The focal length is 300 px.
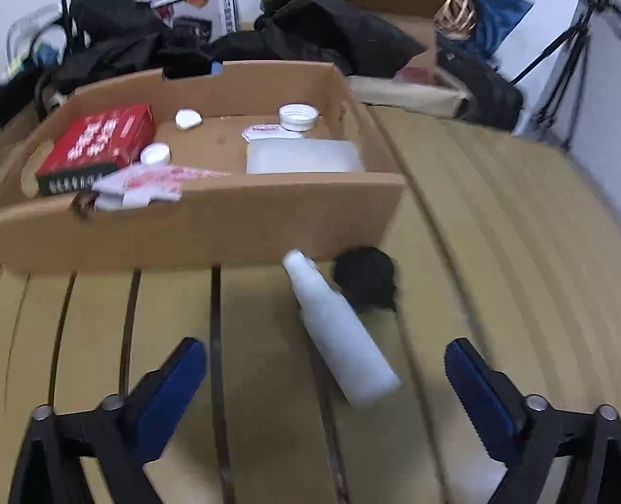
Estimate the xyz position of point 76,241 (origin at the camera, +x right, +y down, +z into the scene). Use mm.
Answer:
(-153, -7, 149)

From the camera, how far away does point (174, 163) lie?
24.9 cm

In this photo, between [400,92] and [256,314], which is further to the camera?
[400,92]

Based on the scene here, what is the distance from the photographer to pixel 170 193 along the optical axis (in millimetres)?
143

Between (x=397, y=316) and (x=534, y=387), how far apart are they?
4.98 inches

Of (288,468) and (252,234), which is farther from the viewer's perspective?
(252,234)

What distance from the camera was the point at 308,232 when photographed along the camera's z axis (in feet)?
0.599

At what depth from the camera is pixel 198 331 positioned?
165 millimetres

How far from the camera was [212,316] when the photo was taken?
17.2 cm

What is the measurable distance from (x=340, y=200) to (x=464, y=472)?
181 millimetres

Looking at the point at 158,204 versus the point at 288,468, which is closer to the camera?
the point at 288,468

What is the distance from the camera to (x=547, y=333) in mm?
184

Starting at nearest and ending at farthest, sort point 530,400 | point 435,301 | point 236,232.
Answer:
point 530,400 → point 236,232 → point 435,301

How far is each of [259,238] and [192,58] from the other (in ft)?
1.358

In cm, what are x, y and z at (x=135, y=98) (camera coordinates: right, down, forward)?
(-19.8, -17.3, 25.9)

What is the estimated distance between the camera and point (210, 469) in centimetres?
11.8

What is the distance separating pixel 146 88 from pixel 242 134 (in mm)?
130

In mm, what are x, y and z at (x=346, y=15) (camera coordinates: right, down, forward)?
(41, -300, 287)

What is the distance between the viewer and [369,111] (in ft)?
1.167

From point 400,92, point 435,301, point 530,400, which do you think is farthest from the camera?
point 400,92

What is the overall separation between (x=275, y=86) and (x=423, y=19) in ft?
1.267

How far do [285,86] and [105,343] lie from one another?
29.7cm

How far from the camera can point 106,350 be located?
146 millimetres
